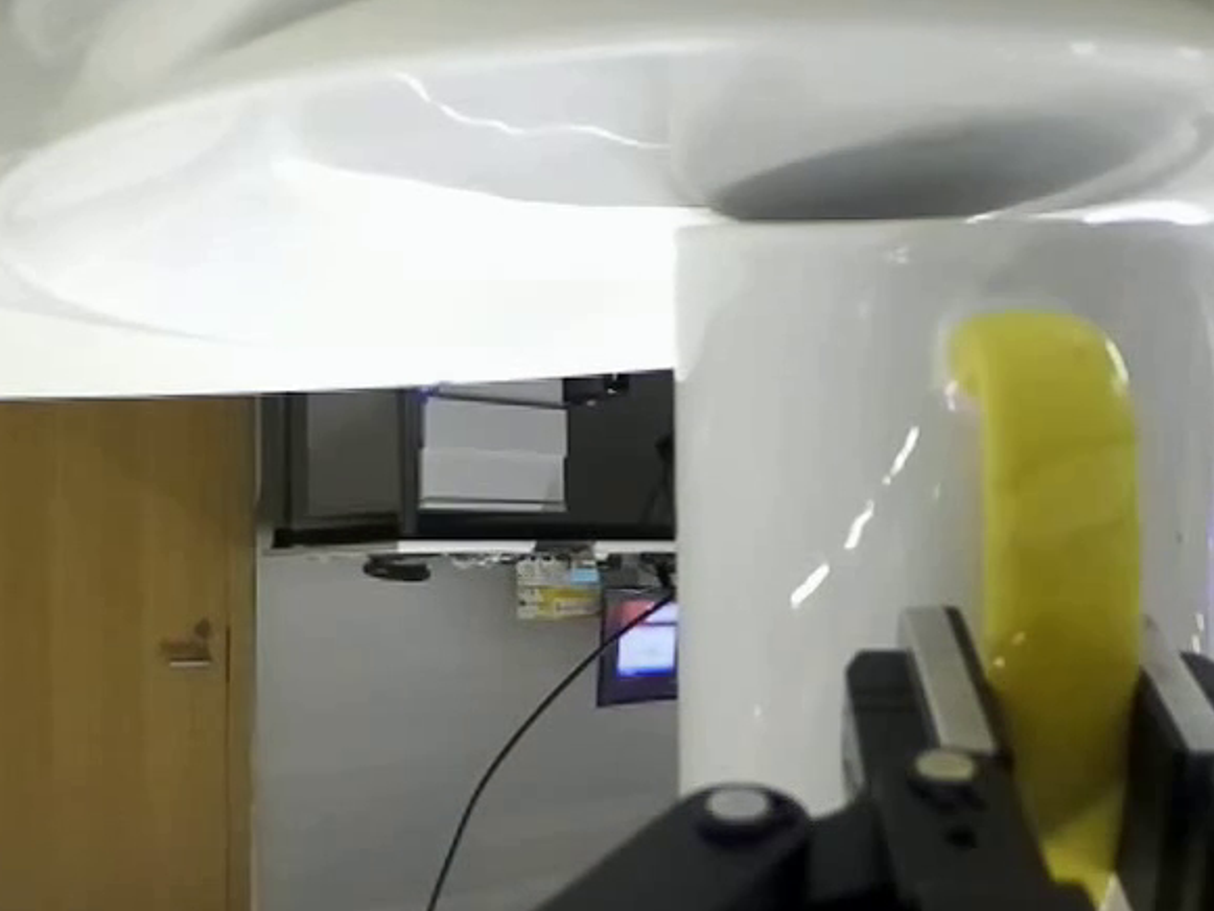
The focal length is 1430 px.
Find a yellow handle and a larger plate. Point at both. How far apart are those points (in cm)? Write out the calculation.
Yellow handle: at (1035, 366), depth ≈ 15.2 cm
Larger plate: at (126, 53), depth ≈ 12.2 cm
Difference in the image plane ≈ 8.7 cm
Depth difference = 15.2 - 12.2 = 3.0 cm
Total distance = √(difference in the image plane² + depth difference²) = √(8.7² + 3.0²) = 9.2 cm
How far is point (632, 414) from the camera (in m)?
4.000
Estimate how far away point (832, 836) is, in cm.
12.4
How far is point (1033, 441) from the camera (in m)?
0.148
